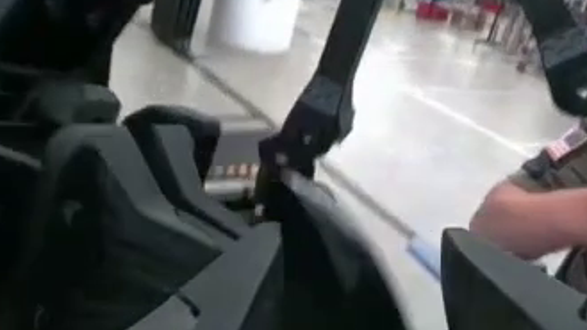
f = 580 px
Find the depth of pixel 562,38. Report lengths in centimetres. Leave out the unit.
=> 45.8
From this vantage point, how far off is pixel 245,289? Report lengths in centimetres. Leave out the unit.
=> 7.8
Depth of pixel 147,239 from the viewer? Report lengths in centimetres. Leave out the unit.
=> 13.1
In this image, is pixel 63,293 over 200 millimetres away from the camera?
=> nope
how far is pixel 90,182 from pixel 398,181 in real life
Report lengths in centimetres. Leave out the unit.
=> 304.7
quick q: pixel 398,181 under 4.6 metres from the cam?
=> yep
